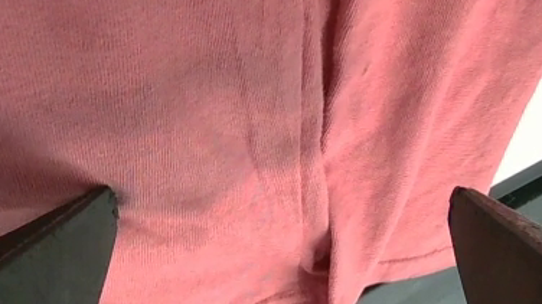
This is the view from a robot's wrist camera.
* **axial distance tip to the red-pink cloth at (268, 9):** 25 mm
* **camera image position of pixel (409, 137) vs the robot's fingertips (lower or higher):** higher
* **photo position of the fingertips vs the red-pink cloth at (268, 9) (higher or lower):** lower
